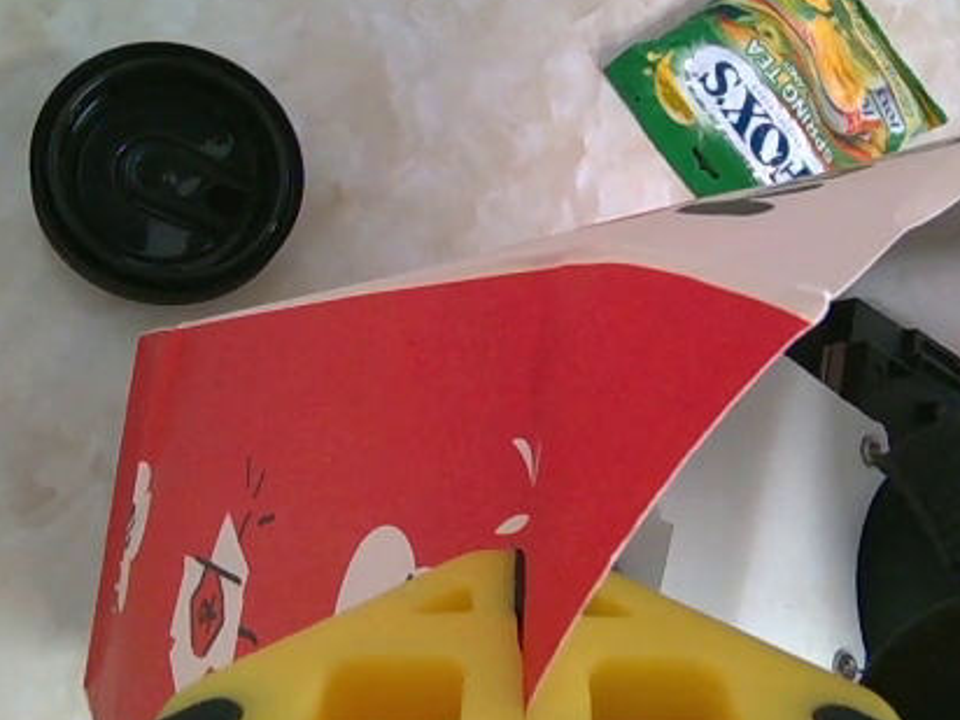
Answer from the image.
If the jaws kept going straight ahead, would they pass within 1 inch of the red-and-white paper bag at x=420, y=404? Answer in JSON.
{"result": true}
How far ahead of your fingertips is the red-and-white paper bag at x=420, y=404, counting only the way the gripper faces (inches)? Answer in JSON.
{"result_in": 1.1}
